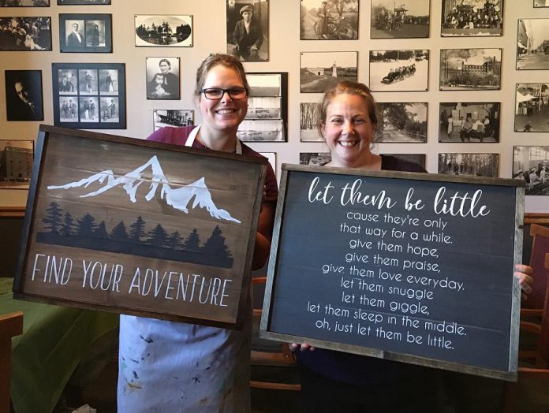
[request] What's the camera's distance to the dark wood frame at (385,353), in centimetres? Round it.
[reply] approximately 149 cm
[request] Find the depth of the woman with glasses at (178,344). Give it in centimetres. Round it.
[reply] approximately 170 cm
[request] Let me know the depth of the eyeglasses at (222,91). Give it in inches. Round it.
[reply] approximately 66 in
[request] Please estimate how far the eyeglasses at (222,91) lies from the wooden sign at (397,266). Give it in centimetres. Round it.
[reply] approximately 67 cm
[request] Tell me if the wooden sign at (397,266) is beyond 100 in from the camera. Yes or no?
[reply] no
